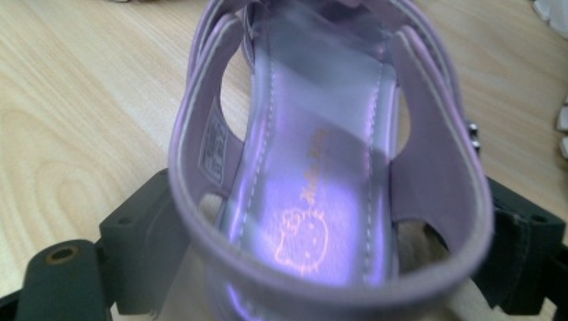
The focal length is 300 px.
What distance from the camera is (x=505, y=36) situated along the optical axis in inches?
5.76

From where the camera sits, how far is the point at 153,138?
123 mm

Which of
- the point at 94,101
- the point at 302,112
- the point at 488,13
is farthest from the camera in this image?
the point at 488,13

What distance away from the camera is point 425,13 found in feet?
0.514

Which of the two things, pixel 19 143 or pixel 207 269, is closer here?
pixel 207 269

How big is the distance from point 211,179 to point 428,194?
0.054 m

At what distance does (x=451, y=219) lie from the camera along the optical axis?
0.212 feet

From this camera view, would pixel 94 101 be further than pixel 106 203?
Yes

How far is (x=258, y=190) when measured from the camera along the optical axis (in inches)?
3.59

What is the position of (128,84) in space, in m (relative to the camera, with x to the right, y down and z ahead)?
(-0.072, -0.035, 0.138)

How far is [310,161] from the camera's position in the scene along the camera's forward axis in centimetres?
9.5

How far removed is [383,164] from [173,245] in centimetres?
6.5

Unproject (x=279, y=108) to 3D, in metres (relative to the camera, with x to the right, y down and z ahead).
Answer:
(-0.002, -0.018, 0.106)

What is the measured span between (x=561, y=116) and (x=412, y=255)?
0.090m

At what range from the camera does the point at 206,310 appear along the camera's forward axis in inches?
3.51

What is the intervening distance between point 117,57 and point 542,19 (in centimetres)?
21.4

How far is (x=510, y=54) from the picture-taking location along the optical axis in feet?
0.460

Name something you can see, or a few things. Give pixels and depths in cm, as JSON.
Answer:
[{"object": "sandal", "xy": [317, 132], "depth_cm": 10.0}]
